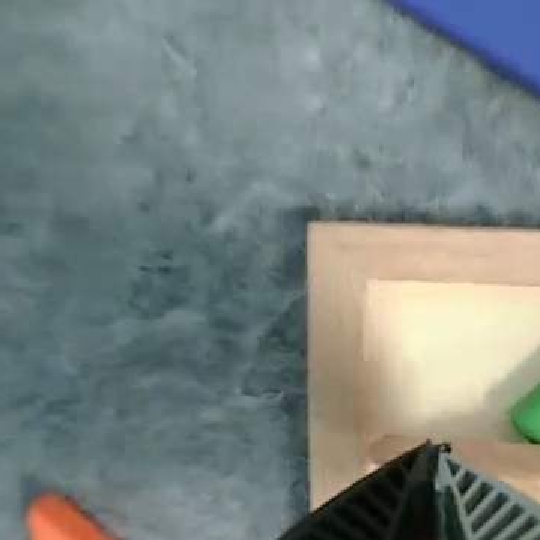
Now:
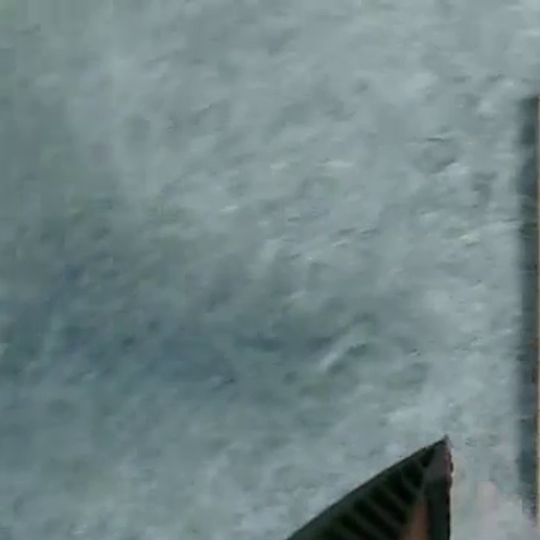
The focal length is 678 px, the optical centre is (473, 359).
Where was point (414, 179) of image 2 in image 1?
[124, 325]
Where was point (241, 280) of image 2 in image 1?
out of view
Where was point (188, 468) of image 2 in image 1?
out of view
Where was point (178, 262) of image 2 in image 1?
out of view
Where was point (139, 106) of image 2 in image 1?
out of view
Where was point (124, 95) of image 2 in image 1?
out of view
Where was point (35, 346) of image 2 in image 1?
out of view
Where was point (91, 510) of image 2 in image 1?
out of view
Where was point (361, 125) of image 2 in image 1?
[36, 241]
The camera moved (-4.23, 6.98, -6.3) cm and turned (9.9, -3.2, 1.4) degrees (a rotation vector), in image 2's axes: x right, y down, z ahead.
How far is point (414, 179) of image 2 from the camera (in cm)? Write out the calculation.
Same point in image 1: (124, 325)
Lens distortion: small
With the camera's turn undone = (124, 325) rotated by (-9.9, 3.2, -1.4) degrees = (169, 450)
Disparity in y = 450 − 179 = 271 px
Pixels from centre = 450 − 359 = 91 px
Depth = (focal length × move down − pixels from centre × move ahead) ÷ disparity = (678 × 6.98 − 91 × (-6.3)) ÷ 271 = (4732.44 − (-573.3)) ÷ 271 = 5305.74 ÷ 271 = 19.6 cm
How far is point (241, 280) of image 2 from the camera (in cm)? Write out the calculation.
Same point in image 1: out of view, so can't triangulate
Estimated depth ≈ 19.9 cm
